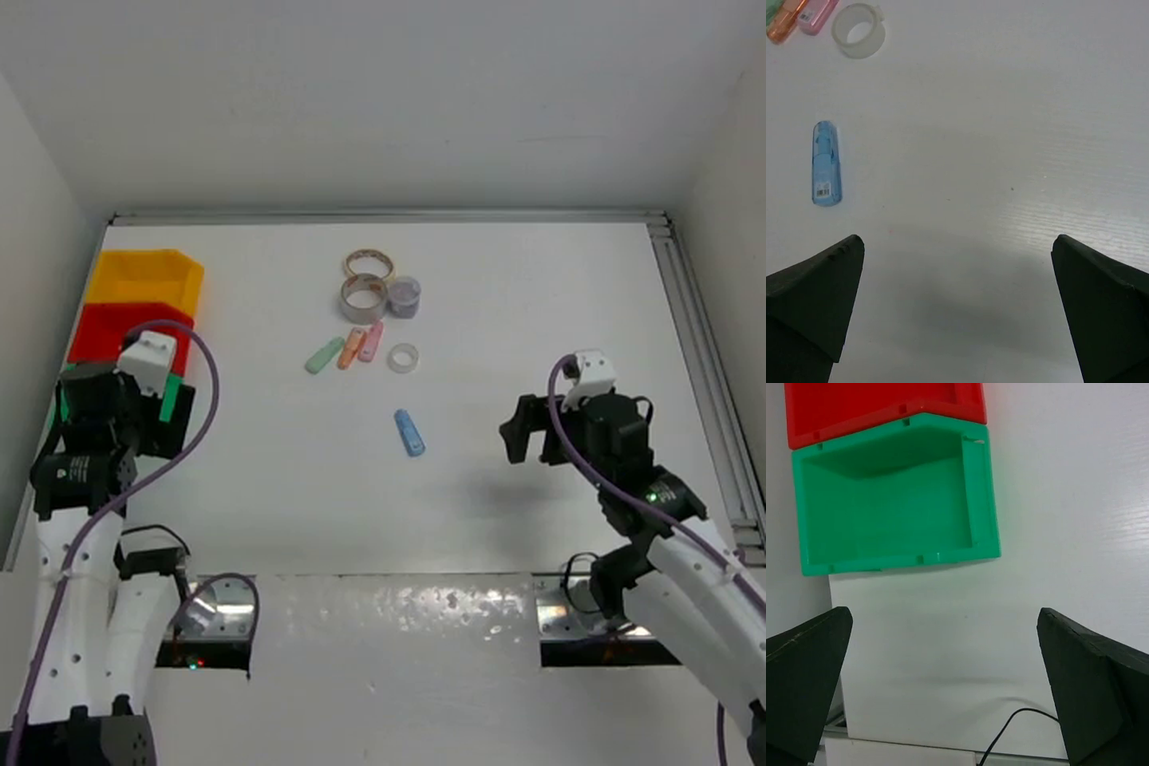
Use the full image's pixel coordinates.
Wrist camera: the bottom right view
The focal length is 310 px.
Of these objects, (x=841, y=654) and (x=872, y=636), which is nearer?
(x=841, y=654)

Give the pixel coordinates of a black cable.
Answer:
(1001,732)

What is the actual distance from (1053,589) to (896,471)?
20.1 cm

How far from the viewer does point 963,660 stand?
32.1 centimetres

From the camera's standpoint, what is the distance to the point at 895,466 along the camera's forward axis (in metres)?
0.33

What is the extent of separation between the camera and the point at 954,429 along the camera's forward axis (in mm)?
265

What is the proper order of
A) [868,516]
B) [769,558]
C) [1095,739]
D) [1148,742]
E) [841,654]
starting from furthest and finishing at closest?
[769,558]
[868,516]
[841,654]
[1095,739]
[1148,742]

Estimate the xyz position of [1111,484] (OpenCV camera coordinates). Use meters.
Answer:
(0.131, -0.076, 0.264)

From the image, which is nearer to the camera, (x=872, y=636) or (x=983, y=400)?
(x=983, y=400)

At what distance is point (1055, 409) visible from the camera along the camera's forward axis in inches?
10.89

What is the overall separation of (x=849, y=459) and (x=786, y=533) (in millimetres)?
186

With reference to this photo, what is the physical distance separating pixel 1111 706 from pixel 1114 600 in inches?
8.30

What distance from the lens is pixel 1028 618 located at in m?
0.29

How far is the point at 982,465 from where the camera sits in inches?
10.59

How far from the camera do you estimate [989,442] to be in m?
0.28

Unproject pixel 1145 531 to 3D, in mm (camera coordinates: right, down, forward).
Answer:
(156, -35, 258)

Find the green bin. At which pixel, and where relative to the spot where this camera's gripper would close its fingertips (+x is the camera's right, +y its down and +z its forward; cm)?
[889, 503], offset (-6.6, -9.5, 18.7)

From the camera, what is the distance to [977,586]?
31.1cm
